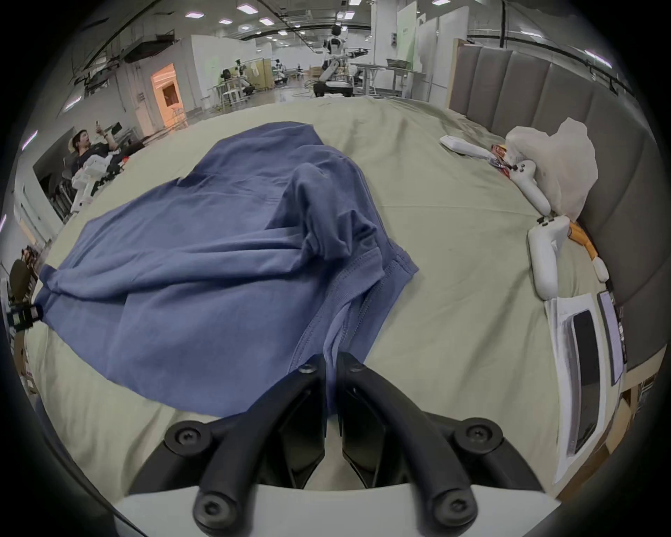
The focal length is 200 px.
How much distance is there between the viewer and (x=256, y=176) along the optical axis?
0.213 meters

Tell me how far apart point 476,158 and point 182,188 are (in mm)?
499

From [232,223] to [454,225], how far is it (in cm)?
22.1

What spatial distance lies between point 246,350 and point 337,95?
3476mm

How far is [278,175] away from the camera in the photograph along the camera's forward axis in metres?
0.213

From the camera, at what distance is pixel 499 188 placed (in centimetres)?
22.8

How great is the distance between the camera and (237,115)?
524mm

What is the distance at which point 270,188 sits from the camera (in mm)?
202

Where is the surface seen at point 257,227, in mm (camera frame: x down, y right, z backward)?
(-38, -71, -169)

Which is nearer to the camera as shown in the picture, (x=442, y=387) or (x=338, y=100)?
(x=442, y=387)

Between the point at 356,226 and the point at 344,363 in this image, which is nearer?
the point at 344,363

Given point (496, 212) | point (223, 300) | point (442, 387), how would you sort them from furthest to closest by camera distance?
1. point (496, 212)
2. point (223, 300)
3. point (442, 387)

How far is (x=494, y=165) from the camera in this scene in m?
0.270

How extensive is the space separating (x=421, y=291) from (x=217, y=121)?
834 millimetres

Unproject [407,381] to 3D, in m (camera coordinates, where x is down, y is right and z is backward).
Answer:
(0.068, 0.044, -0.104)

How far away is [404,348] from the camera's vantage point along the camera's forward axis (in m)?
0.115

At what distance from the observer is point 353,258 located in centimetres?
14.2

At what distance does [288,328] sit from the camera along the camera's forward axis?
0.124 metres

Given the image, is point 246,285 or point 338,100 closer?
point 246,285

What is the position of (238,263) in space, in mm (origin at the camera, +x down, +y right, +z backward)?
(-4, -74, -139)

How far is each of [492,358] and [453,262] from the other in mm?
85

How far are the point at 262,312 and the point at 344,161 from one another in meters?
0.171

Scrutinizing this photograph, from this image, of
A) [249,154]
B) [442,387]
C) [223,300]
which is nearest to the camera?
[442,387]
